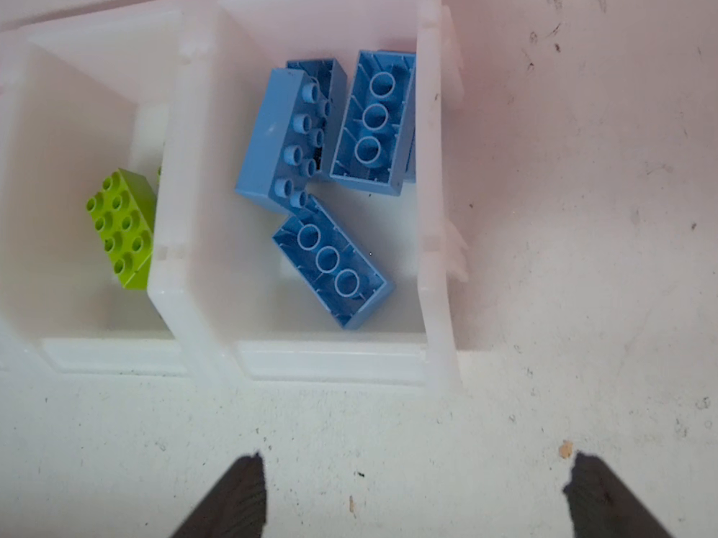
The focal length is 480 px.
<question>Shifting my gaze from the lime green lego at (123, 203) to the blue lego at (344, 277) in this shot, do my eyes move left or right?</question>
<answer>right</answer>
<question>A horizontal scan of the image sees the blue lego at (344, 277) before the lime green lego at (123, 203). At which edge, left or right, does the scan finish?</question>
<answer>left</answer>
